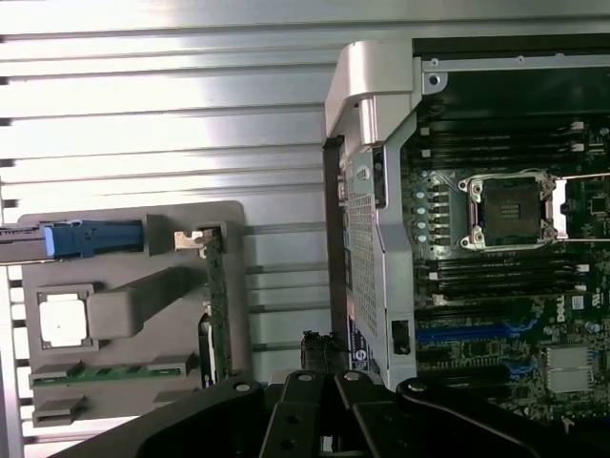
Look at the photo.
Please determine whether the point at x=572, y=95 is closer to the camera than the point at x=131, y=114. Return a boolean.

true

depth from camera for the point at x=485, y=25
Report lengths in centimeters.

Roughly 37.2 centimeters from the viewpoint.

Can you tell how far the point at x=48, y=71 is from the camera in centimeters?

Roughly 36.8 centimeters.

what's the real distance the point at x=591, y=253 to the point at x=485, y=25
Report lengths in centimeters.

It comes to 25.1 centimeters.

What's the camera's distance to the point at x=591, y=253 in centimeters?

About 37.0 centimeters from the camera.

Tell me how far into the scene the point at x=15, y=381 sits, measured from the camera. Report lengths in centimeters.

37.5 centimeters, roughly.

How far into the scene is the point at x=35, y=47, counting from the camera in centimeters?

It's about 36.7 centimeters away.

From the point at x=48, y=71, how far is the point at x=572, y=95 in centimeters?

Approximately 47.5 centimeters.

